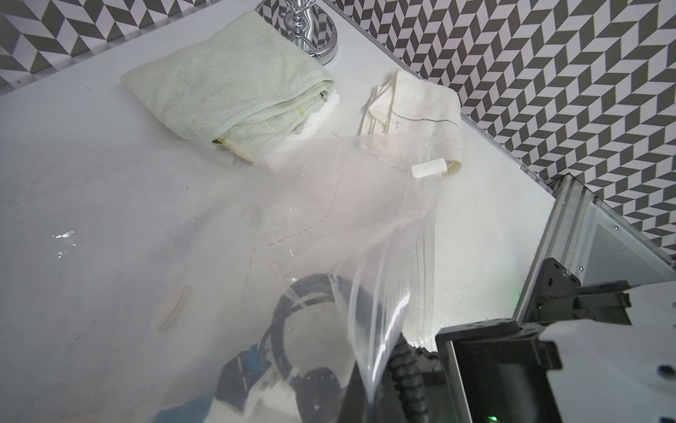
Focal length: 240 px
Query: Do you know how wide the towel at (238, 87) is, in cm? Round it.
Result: 21 centimeters
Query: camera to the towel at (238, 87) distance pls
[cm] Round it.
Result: 30 centimeters
